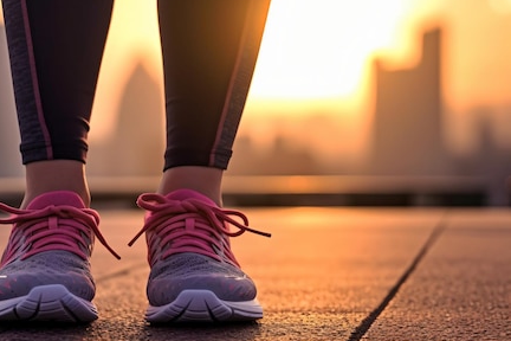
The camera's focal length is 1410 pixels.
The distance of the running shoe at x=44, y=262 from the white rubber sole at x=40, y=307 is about 0.07 m.
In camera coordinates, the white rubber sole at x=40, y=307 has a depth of 1.22 m.
